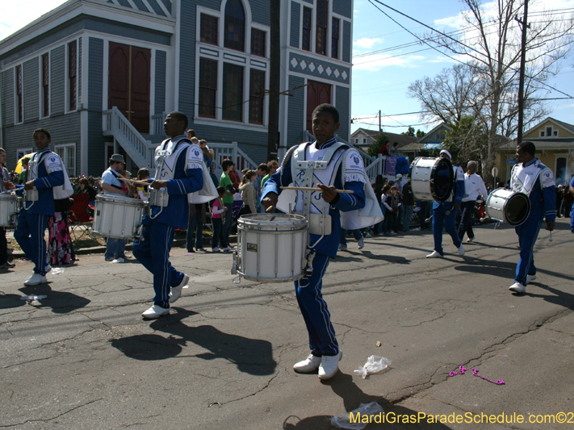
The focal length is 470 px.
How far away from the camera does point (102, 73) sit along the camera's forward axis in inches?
667

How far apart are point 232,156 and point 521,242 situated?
460 inches

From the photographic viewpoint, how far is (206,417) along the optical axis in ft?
10.2

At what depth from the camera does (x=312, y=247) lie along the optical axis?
355 cm

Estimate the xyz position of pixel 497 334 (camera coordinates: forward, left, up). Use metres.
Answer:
(4.97, -2.23, -1.27)

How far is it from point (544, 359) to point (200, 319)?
3.44 metres

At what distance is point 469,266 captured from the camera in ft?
29.3

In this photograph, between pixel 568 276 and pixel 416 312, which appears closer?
pixel 416 312

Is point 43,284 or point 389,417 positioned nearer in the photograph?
point 389,417

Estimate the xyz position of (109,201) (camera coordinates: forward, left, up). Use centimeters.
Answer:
(510, 195, 15)

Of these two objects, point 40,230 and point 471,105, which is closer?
point 40,230

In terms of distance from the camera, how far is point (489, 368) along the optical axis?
4061 mm

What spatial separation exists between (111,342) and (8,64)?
22.8m

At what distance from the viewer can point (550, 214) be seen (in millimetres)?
6847

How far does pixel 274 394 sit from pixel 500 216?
16.8 feet

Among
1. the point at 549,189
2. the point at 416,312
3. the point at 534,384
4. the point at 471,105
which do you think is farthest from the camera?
the point at 471,105

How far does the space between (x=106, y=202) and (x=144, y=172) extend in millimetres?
4584

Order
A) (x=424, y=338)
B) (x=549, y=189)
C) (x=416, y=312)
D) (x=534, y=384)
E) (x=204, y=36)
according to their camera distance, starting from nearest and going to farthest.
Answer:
(x=534, y=384) → (x=424, y=338) → (x=416, y=312) → (x=549, y=189) → (x=204, y=36)

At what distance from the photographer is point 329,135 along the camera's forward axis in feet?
12.2

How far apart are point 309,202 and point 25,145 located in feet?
71.0

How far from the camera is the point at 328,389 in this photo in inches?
141

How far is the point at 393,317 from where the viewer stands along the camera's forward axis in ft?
18.0

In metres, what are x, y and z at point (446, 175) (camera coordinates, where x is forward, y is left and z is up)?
(9.52, -3.23, 0.80)
